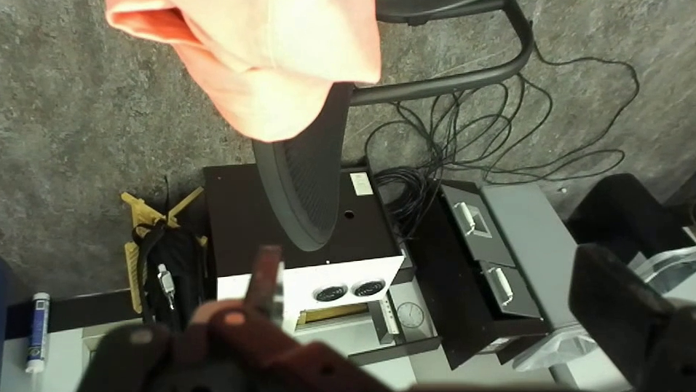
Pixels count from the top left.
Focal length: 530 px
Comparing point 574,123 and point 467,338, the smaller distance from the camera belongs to point 467,338.
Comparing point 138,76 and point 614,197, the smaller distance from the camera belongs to point 138,76.
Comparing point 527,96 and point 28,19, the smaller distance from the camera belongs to point 28,19.
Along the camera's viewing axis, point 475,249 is 2.2 meters out.
